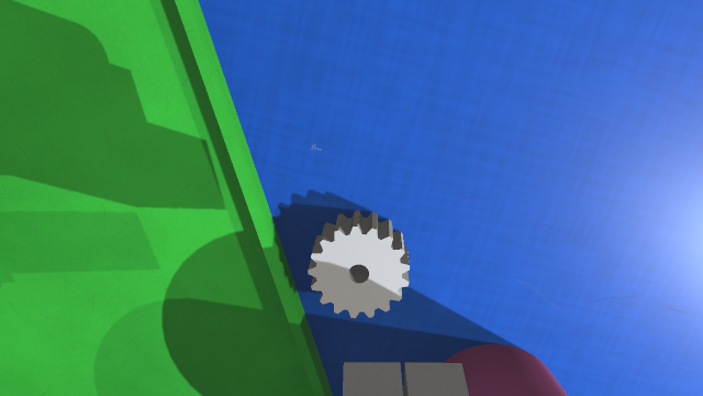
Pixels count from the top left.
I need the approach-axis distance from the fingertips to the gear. About 5.7 cm.
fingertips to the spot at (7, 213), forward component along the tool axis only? About 7.4 cm.
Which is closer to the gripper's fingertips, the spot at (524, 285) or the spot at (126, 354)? The spot at (524, 285).
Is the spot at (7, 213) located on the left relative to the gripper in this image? Yes.
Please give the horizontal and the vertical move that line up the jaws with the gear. Left: 0.8 cm and up: 0.2 cm.
